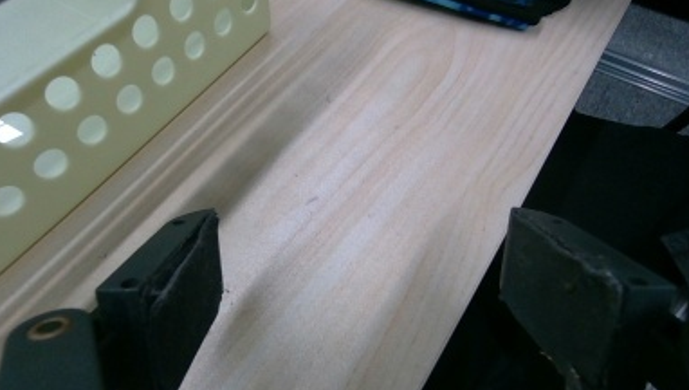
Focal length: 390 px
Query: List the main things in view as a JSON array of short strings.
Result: ["cream plastic basket with round holes", "light wood-grain tabletop", "two dark gripper fingers", "dark item with blue patterning", "black fabric-like surface beside the table", "grey floor"]
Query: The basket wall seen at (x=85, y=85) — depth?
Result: About 108 millimetres.
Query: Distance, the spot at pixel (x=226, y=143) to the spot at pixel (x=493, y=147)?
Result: About 99 millimetres.
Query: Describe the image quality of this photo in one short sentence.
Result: The photo is somewhat soft and grainy, with muted indoor lighting.
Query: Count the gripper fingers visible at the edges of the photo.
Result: Two fingers
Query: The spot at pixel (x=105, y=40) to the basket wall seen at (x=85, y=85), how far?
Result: About 14 millimetres.
